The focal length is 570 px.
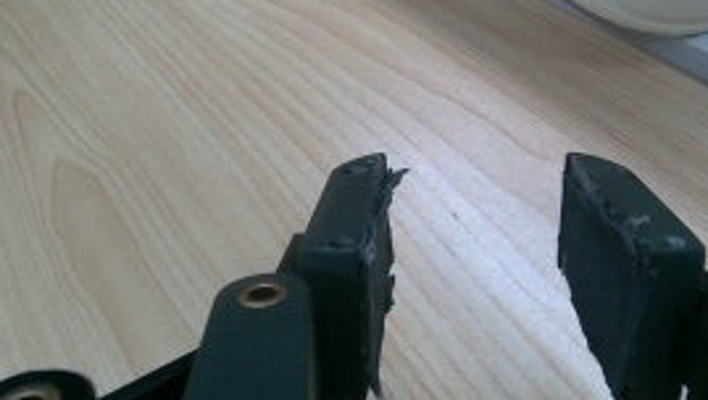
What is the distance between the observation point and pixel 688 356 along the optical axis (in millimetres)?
69

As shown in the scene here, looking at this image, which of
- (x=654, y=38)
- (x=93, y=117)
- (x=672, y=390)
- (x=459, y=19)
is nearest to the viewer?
(x=672, y=390)

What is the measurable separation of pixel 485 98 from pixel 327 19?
0.084 meters

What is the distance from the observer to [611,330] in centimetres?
7.8

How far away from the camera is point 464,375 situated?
154mm

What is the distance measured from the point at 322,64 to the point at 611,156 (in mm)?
118

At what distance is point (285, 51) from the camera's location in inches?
9.48

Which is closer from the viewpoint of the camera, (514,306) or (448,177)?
(514,306)

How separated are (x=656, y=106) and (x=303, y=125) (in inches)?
4.88

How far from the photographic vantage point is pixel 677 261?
67 millimetres

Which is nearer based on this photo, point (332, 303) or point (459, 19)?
point (332, 303)

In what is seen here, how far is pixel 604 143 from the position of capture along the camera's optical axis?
0.173 metres

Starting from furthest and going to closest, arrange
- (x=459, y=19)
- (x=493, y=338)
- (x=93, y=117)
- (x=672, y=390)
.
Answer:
(x=93, y=117), (x=459, y=19), (x=493, y=338), (x=672, y=390)

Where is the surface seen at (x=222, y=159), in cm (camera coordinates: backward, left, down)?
(-22.2, 4.8, -1.6)

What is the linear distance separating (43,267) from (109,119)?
0.066 m

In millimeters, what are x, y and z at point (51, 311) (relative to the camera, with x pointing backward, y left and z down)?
(-212, 102, 38)

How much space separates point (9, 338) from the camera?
0.697ft

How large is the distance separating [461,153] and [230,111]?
0.098 metres

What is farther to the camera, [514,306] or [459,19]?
[459,19]

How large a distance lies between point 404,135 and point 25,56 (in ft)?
0.681

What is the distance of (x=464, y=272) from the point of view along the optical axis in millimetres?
168

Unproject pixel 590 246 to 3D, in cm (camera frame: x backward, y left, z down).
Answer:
(-8.4, -3.6, 0.7)

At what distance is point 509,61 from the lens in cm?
20.1
